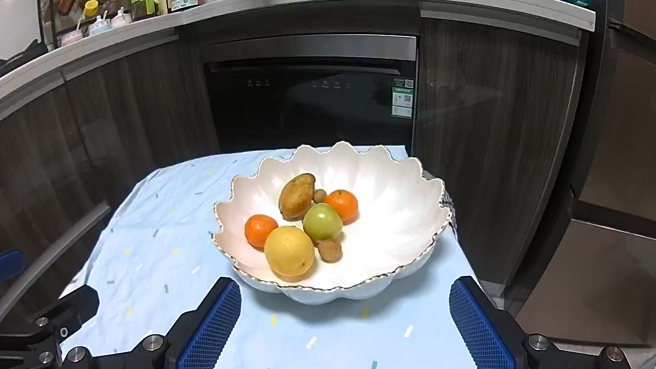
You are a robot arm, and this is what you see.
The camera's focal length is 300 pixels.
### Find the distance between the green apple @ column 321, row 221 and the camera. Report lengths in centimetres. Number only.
35.6

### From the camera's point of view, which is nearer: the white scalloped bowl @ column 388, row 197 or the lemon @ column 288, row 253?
lemon

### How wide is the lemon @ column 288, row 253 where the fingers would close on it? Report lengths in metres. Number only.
0.060

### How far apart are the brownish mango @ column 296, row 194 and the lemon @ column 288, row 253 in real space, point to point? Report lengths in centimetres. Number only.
12.0

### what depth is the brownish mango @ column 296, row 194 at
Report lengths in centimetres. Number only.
40.9

